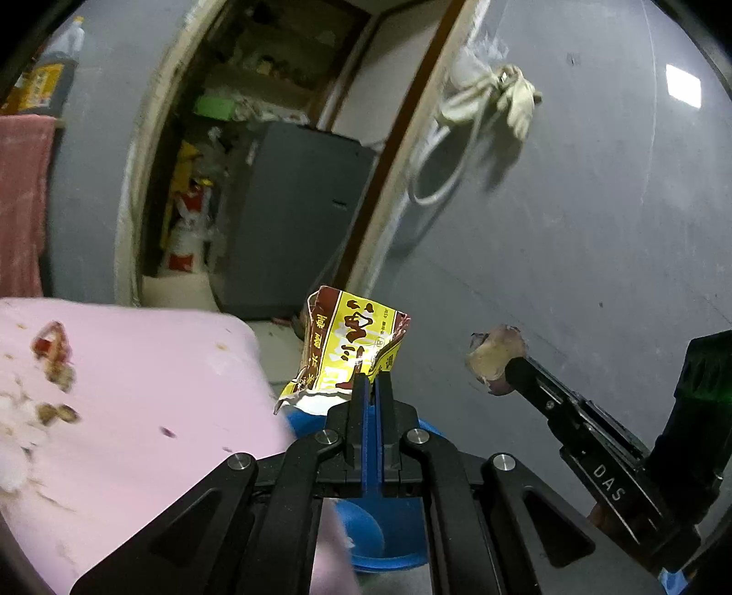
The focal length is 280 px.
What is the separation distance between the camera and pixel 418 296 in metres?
0.878

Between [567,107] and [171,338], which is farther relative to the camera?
[567,107]

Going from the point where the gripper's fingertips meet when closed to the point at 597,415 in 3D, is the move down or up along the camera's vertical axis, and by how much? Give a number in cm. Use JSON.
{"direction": "down", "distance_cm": 3.5}

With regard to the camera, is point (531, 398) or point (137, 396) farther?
point (137, 396)

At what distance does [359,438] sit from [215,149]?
1655 mm

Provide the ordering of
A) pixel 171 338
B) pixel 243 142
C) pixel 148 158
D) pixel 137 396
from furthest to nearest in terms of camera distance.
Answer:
1. pixel 243 142
2. pixel 148 158
3. pixel 171 338
4. pixel 137 396

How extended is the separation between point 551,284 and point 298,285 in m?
1.003

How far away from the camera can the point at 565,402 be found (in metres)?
0.115

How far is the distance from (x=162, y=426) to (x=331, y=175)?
1.078 meters

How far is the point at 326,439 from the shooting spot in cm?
7.8

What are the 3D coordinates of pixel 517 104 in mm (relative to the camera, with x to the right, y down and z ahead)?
(377, -515, 492)

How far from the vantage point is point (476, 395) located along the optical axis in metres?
0.694

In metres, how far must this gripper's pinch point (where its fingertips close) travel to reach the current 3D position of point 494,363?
0.080

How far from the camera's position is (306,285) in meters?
1.252

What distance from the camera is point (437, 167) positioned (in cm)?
78.4

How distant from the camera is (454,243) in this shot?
779mm

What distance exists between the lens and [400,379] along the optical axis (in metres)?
0.920

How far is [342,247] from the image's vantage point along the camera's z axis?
123.1 centimetres

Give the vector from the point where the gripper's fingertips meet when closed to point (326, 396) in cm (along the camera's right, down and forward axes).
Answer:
(-1.8, 0.5, -1.0)

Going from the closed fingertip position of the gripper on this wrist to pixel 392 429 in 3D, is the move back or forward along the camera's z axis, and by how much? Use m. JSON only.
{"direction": "back", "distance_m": 0.048}

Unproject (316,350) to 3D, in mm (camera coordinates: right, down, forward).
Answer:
(-25, 20, 133)

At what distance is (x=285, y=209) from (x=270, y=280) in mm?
309

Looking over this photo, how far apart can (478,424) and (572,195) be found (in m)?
0.640

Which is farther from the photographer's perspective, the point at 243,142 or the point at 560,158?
the point at 243,142

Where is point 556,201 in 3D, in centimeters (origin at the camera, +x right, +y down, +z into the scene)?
(45.8, -26.0, 53.1)

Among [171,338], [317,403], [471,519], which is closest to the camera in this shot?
[471,519]

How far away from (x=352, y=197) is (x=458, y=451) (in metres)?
1.205
